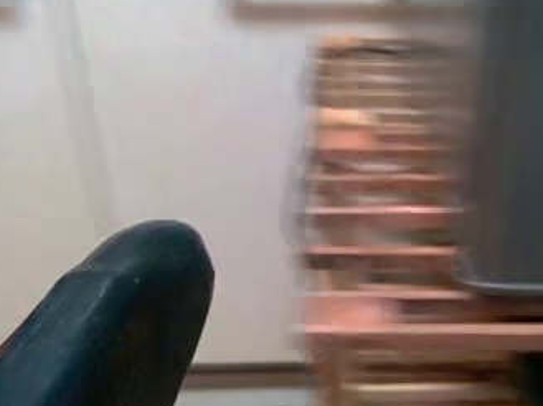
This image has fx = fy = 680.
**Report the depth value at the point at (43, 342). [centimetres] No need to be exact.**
7 cm

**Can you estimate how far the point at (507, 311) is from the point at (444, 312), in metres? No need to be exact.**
0.04 m

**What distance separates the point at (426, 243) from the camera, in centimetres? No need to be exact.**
46 cm

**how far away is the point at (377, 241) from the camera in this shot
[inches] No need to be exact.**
18 in

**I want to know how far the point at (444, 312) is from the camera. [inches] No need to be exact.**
16 in

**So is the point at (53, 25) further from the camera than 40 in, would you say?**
nope

